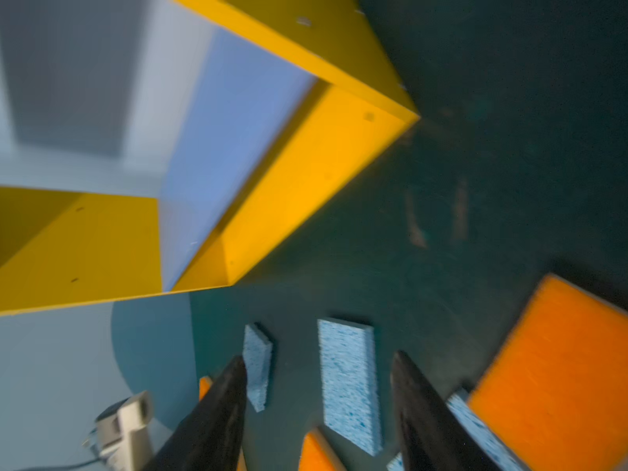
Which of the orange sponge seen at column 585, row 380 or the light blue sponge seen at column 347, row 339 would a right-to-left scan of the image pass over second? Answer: the light blue sponge
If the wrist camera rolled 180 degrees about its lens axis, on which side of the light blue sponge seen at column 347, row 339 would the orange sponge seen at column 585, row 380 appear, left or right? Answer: left
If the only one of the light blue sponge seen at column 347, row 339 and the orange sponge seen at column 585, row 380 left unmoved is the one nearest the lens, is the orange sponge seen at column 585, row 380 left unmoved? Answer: yes
